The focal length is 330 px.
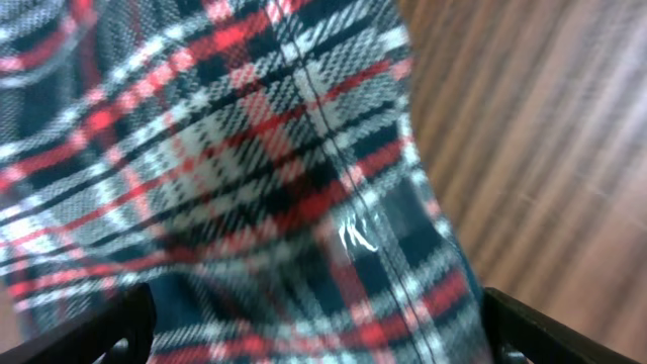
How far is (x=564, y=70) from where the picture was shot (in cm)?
9.6

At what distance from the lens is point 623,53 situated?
9.2 cm

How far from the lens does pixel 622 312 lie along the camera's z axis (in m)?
0.097

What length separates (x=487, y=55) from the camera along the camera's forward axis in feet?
0.330

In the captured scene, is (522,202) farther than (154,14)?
No

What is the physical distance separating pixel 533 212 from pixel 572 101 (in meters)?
0.035

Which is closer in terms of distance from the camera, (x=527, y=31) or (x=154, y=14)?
(x=527, y=31)

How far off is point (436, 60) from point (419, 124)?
0.069 feet

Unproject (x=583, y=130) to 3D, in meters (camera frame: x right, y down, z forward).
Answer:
(0.077, -0.015, 0.095)

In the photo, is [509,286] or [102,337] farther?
[509,286]

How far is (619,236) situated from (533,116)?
4.2 cm

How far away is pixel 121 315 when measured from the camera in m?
0.077

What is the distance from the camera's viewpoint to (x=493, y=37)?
0.100 m

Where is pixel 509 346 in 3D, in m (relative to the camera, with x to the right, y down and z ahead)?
(0.047, 0.041, 0.081)

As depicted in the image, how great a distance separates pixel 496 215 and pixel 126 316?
0.108 m

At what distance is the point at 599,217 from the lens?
96mm

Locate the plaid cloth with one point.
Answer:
(254, 192)

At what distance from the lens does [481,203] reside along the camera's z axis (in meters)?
0.105
